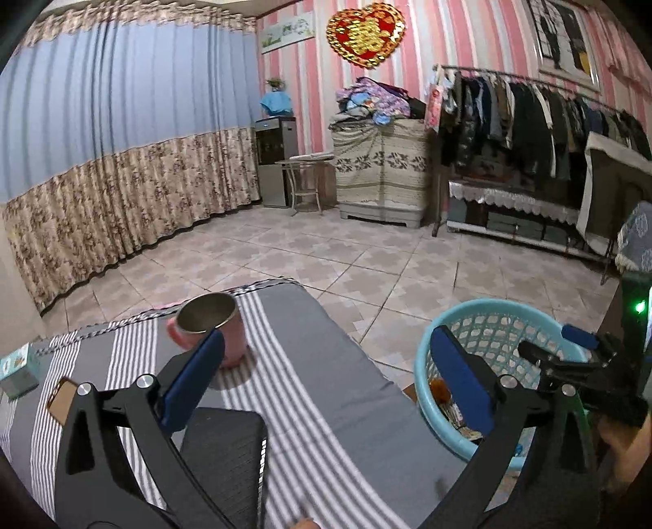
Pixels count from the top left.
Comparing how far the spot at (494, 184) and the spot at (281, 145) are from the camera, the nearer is the spot at (494, 184).
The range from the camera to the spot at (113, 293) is 1.3 meters.
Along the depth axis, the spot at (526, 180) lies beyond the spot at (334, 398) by 1.2 meters.
